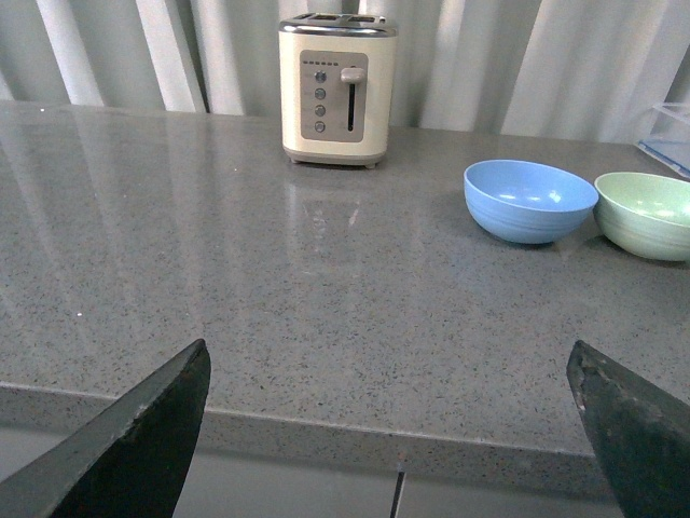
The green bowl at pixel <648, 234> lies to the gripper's right.
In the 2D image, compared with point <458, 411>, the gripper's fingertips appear higher.
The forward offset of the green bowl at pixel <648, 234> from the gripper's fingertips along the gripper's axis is 278 mm.
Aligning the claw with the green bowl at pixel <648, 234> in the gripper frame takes 273 mm right and 103 mm down.
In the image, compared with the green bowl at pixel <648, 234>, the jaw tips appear lower.
